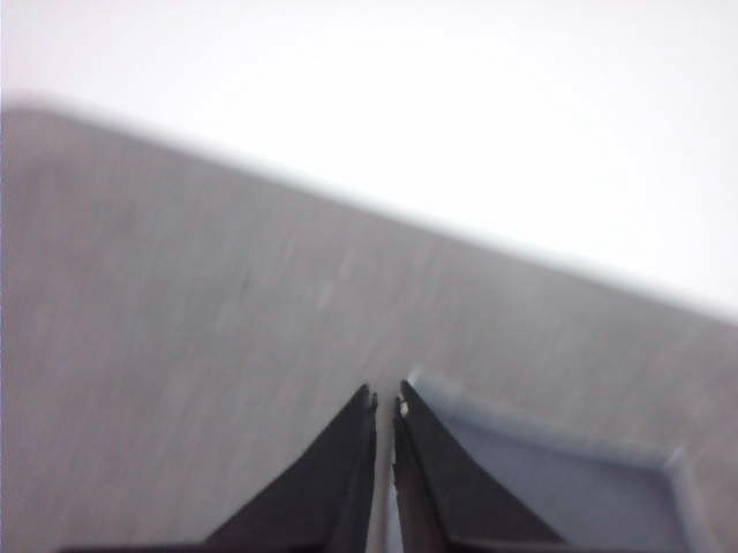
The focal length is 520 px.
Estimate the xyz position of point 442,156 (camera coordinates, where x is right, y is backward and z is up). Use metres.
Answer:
(0.080, -0.720, 0.165)

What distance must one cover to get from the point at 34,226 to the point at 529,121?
0.57m

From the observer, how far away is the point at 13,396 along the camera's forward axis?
0.30 m

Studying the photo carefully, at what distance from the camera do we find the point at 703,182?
0.74m

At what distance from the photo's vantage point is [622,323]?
689mm

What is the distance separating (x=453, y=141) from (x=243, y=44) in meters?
0.29

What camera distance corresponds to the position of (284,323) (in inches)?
17.73

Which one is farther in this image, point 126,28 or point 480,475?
point 126,28

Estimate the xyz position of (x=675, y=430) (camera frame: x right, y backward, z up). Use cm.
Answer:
(28.2, -51.0, -15.0)

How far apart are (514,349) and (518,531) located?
0.48 m

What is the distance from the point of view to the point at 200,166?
0.66m

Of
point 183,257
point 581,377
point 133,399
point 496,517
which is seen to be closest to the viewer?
point 496,517

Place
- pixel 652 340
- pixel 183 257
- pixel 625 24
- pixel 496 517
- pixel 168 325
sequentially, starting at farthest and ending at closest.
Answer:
pixel 652 340
pixel 625 24
pixel 183 257
pixel 168 325
pixel 496 517

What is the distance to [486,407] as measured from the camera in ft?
1.45

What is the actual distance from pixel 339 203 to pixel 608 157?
37.4 centimetres

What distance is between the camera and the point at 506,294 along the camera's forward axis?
2.129 feet

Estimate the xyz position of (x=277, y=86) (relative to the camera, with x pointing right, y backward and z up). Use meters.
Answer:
(-0.136, -0.669, 0.240)

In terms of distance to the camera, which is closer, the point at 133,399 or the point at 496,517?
the point at 496,517

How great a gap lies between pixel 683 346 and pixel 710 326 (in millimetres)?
138

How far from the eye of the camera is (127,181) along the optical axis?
0.57m

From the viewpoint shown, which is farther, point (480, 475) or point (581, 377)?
point (581, 377)

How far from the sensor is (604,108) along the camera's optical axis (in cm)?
68.3

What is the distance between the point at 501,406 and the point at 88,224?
403 millimetres
